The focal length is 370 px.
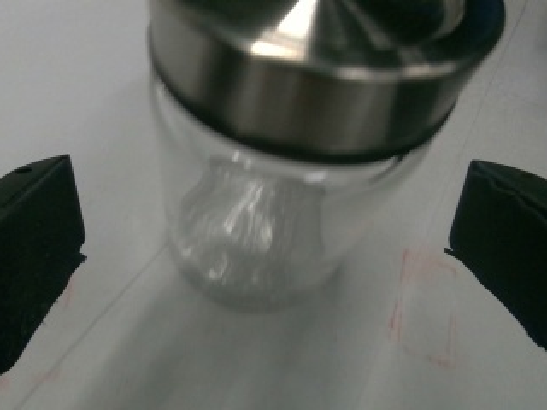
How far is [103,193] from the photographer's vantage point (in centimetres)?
15.8

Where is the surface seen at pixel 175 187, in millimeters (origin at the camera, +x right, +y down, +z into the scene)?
(-45, -8, 167)

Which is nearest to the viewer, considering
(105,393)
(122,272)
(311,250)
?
(105,393)

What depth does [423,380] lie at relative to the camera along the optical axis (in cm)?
14.0

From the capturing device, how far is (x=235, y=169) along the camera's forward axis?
0.574ft

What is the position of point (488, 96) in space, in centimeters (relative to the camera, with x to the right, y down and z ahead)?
(13.4, -6.8, 24.3)

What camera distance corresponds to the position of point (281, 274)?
153 millimetres

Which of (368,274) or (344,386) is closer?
(344,386)

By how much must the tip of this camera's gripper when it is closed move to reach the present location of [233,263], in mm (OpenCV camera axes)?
(-13, 29, 44)

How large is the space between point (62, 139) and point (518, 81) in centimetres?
28.2

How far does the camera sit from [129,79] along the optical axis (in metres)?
0.200

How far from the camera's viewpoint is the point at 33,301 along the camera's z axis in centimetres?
6.7

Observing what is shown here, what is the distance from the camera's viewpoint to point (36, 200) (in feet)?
0.220

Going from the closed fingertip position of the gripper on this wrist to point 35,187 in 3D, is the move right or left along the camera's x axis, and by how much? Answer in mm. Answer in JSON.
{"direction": "left", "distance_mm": 41}

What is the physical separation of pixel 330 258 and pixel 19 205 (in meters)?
0.122

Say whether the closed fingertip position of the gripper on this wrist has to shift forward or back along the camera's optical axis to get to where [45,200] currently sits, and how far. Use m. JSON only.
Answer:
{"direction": "back", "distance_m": 0.039}

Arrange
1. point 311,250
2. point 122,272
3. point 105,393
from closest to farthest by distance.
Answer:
point 105,393 → point 122,272 → point 311,250

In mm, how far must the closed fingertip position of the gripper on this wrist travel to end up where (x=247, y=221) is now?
56

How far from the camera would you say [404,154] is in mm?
204

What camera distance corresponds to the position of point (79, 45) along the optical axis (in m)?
0.209

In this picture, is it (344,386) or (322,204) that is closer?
(344,386)

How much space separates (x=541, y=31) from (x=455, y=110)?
140 mm

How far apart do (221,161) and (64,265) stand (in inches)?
4.24

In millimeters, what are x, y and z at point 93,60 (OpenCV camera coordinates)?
(-103, -82, 203)

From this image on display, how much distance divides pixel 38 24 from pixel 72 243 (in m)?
0.205

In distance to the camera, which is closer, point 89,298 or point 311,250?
point 89,298

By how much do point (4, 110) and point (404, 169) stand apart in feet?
0.671
